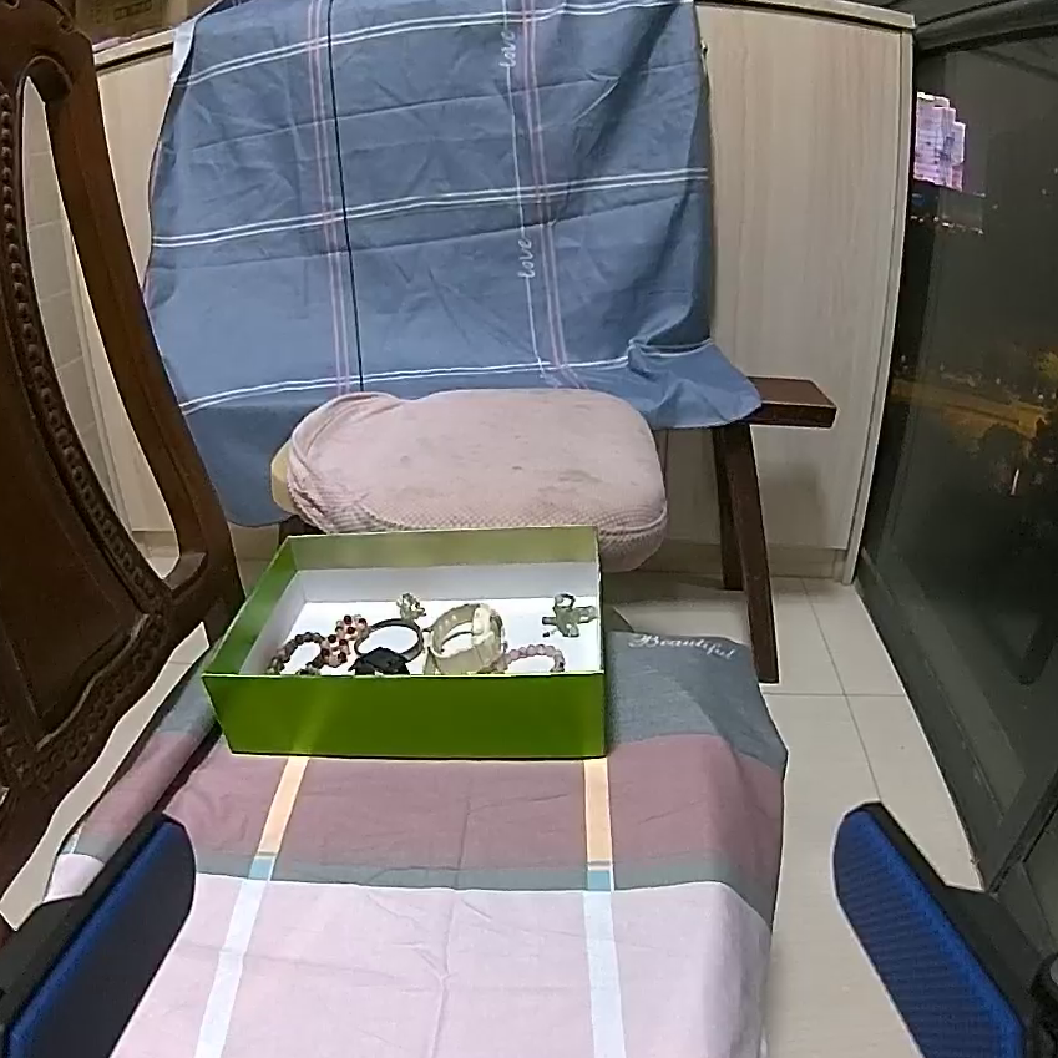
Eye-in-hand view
I'm curious, is the green box seen at (541, 713) narrower than 0.2 m? Write 1 for yes and 0 for no. -> 0
Is the pink cushion seen at (457, 460) closer to the camera than the green box seen at (541, 713)? Answer closer if so, farther if not. -> Farther
To reach the pink cushion seen at (457, 460) in this image, which way should the green box seen at (541, 713) go vertically? -> Up
